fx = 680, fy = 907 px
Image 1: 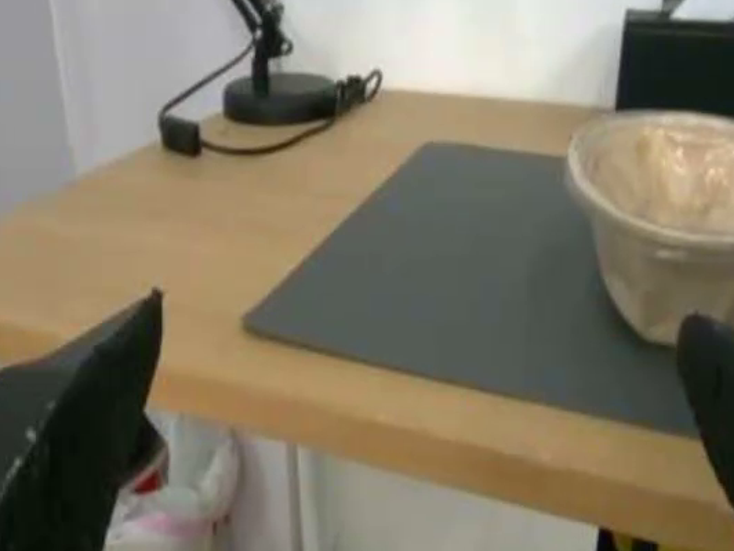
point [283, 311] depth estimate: 16 inches
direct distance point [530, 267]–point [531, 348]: 4 inches
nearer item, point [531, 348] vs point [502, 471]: point [502, 471]
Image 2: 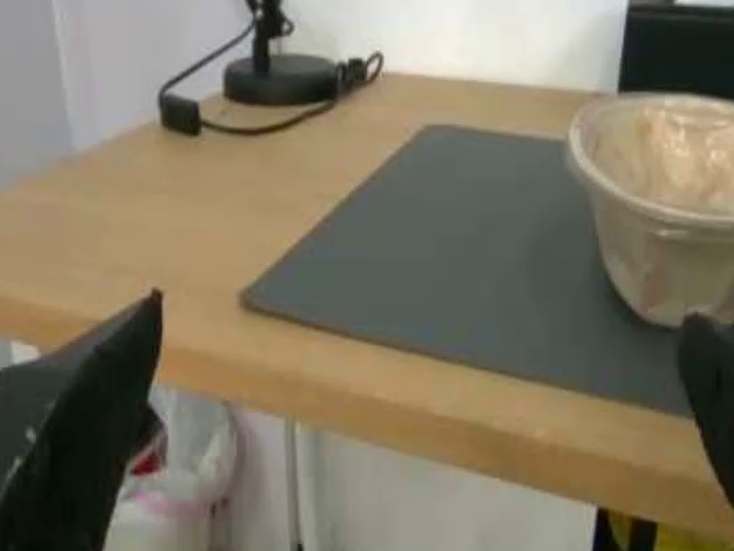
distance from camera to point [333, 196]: 21 inches
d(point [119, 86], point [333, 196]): 28 inches
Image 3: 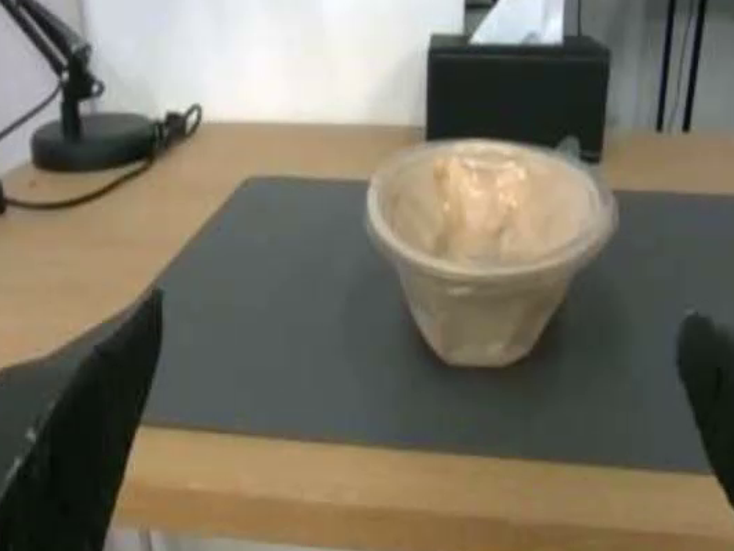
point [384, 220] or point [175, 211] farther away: point [175, 211]
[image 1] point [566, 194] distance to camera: 22 inches
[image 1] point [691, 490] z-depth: 11 inches
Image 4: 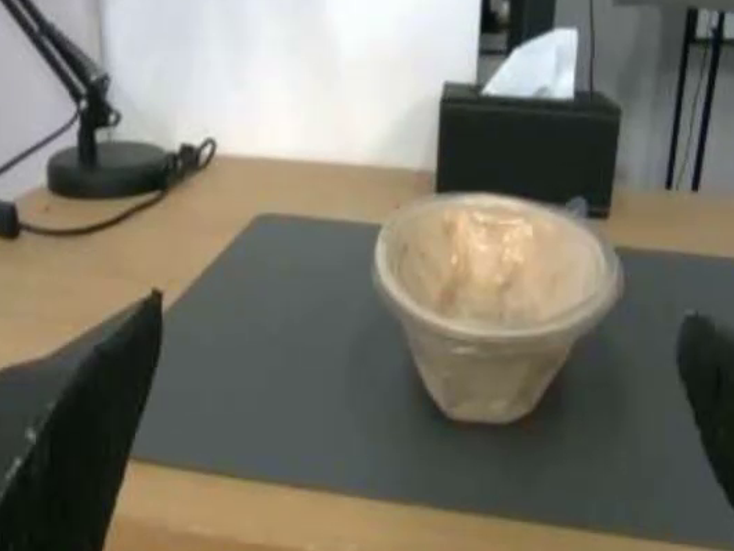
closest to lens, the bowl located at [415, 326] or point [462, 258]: the bowl located at [415, 326]
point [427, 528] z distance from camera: 13 inches
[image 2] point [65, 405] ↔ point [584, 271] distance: 15 inches
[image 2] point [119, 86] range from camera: 44 inches
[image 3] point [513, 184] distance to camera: 19 inches
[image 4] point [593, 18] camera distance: 118 inches
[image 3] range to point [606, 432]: 14 inches
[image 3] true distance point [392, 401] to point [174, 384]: 5 inches
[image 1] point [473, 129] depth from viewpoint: 30 inches
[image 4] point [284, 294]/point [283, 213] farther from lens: point [283, 213]
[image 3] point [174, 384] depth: 15 inches
